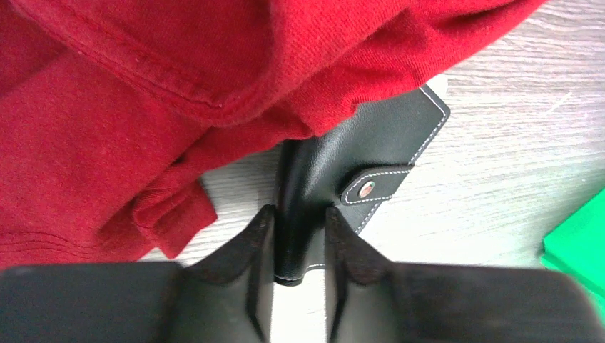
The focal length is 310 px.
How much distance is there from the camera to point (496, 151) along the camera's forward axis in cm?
21.1

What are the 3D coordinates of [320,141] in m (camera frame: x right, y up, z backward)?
(0.007, 0.012, -0.116)

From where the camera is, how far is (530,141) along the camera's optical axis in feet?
0.721

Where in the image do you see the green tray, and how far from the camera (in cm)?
(578,243), 28.1 cm

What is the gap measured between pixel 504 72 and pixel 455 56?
11.7 cm

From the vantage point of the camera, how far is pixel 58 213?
9.7cm

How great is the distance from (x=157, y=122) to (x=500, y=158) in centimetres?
22.1

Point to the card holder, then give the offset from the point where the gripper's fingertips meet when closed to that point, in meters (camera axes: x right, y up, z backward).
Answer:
(371, 153), offset (0.032, 0.026, 0.018)

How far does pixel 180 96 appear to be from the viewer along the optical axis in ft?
0.274

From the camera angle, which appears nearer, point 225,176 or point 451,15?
point 451,15

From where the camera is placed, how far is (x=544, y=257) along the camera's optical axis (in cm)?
30.7

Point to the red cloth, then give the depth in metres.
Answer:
(143,107), 0.091 metres

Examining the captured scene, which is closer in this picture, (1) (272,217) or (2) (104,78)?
(2) (104,78)

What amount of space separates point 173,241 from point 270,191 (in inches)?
2.02

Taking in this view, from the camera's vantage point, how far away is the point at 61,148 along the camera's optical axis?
91mm

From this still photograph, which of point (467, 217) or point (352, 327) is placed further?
point (467, 217)

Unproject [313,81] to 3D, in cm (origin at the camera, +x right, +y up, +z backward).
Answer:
(0.3, 2.7, -8.9)

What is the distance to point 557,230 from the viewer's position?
0.297 metres

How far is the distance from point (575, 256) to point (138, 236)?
1.154 ft

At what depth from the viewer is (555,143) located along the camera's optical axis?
23.3cm
